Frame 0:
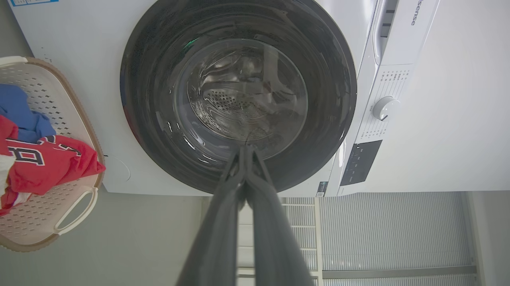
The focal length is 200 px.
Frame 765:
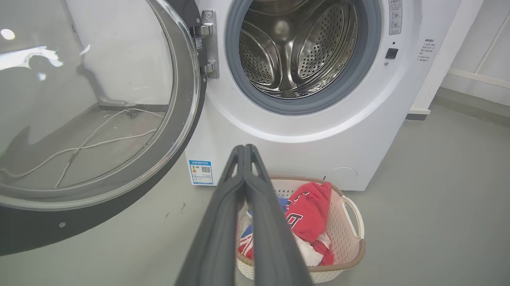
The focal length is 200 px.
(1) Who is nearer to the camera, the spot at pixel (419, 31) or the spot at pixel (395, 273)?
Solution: The spot at pixel (419, 31)
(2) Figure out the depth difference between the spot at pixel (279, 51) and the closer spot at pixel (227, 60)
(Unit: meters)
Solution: 0.334 m
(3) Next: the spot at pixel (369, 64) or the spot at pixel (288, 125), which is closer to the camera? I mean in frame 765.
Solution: The spot at pixel (369, 64)
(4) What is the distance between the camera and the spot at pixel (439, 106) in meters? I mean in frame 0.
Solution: 0.464 m
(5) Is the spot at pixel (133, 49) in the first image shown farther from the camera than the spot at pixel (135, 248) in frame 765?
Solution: No
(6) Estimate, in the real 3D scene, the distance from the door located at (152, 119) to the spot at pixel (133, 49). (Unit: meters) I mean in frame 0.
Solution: 0.146 m
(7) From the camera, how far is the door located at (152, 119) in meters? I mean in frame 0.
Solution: 0.429 m
